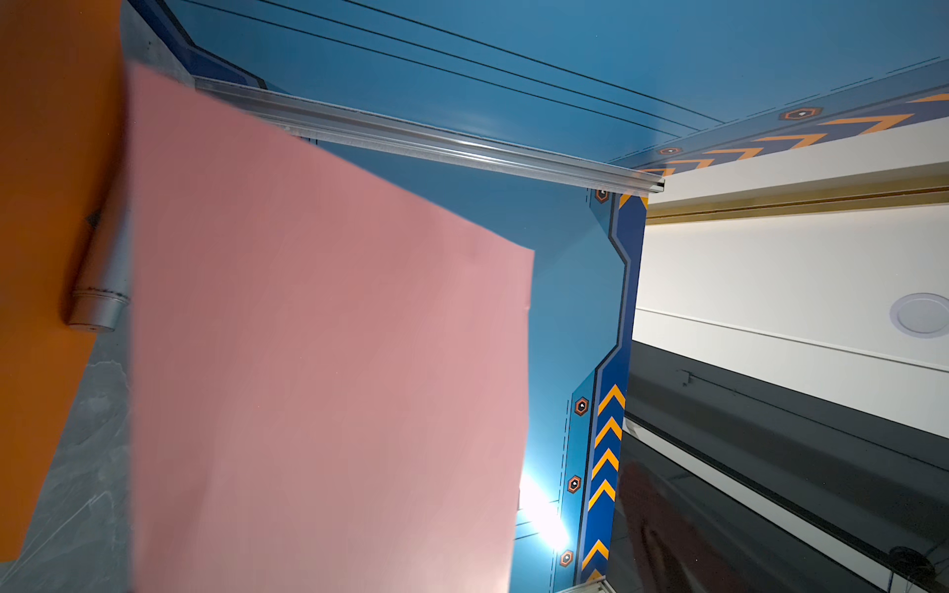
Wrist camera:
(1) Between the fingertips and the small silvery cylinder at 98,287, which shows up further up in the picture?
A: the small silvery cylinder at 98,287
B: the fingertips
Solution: A
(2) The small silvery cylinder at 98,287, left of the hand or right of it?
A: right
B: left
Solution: B
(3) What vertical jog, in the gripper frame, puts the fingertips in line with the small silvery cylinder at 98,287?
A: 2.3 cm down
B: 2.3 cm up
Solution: A
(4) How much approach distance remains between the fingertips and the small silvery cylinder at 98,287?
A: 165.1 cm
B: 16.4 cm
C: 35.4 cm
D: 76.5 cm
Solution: B
